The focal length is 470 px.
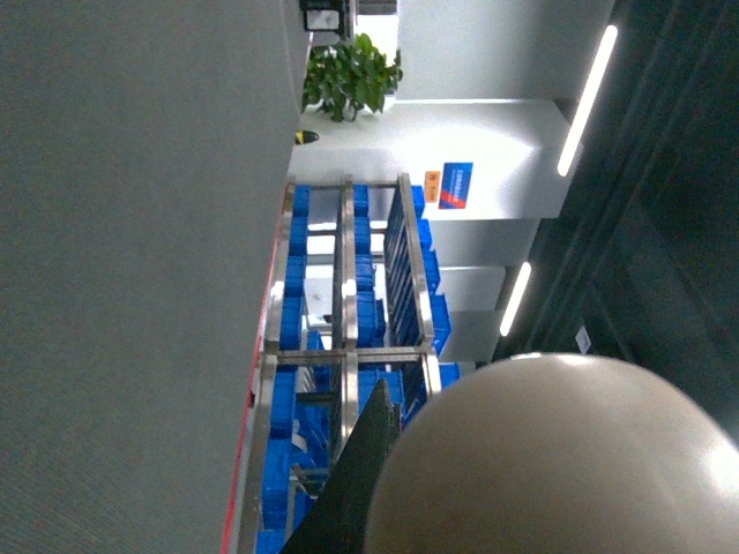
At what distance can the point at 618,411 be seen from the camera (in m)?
0.072

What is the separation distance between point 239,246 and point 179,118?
226 mm

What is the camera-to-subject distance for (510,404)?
0.249 feet

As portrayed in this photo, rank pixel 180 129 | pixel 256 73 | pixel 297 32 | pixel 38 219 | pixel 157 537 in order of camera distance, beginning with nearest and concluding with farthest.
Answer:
pixel 38 219 < pixel 157 537 < pixel 180 129 < pixel 256 73 < pixel 297 32

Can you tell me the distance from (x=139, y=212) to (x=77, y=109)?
3.45 inches

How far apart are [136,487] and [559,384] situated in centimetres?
34.2

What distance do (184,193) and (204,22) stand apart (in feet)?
0.726

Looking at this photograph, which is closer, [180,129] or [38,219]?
[38,219]

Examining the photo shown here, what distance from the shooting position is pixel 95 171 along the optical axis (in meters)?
0.289

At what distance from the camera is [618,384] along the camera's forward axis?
0.075m

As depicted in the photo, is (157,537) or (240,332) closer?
(157,537)

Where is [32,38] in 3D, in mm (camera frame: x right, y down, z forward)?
(-181, -129, 239)

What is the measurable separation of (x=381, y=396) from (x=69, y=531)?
25.3cm

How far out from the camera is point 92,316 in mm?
279

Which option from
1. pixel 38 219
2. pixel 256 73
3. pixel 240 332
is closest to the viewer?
pixel 38 219

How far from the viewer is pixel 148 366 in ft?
1.145

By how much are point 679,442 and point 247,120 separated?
74.0 centimetres

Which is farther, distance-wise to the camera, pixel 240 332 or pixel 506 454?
pixel 240 332

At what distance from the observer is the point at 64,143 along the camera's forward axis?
258 mm

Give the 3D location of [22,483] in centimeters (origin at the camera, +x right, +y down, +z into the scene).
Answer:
(-17.1, 9.3, 21.8)

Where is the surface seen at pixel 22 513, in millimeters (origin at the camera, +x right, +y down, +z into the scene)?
(-170, 107, 217)

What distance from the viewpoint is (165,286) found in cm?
38.7

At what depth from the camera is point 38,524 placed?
227 mm
